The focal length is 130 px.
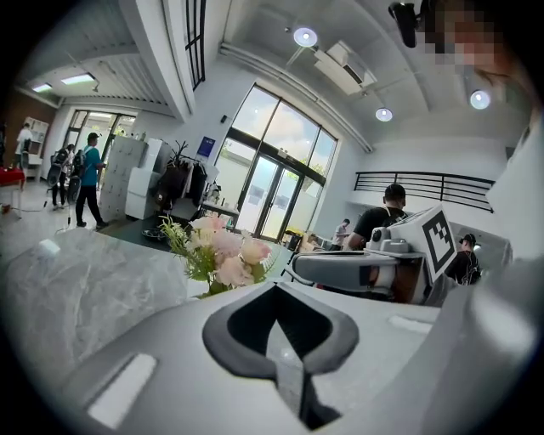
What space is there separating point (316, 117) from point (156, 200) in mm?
4970

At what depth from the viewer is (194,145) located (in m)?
2.495

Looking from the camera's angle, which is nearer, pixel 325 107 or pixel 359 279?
pixel 359 279

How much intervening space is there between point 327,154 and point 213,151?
375.0cm

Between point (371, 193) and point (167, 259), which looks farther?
point (371, 193)

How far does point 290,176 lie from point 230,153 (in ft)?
6.064

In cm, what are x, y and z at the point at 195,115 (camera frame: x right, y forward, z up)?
(-186.9, 232.7, 249.8)

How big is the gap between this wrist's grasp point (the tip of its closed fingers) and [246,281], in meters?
0.092

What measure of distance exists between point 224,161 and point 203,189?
101.7cm

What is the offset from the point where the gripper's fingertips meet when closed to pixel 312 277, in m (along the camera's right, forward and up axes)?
(0.031, 0.011, -0.005)

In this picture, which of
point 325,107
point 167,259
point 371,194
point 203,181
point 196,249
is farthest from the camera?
point 371,194

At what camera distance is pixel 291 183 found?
12.744 feet

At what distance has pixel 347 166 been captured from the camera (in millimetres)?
4262

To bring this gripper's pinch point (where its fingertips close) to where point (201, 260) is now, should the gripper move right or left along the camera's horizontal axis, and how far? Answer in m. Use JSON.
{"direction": "left", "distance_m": 0.118}

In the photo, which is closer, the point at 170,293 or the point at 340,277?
the point at 340,277

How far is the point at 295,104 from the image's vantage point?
328.8 cm

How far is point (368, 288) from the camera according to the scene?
9.8 centimetres

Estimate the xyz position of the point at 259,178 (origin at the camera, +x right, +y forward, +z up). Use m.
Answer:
(-0.392, 3.538, 1.149)

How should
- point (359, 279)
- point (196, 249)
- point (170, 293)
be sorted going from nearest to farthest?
point (359, 279)
point (196, 249)
point (170, 293)

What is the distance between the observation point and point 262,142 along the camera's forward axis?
327.4 centimetres

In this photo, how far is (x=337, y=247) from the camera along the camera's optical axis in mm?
3890

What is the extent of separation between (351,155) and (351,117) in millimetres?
1468

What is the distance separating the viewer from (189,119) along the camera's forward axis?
2.289m

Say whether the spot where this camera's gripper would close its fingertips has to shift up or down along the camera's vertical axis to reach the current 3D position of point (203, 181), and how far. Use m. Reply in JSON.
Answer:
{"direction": "up", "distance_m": 0.883}

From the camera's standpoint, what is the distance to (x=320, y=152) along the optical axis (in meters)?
4.029

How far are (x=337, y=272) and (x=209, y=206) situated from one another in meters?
2.500

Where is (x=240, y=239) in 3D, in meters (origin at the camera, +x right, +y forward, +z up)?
(-0.058, 0.224, -0.035)
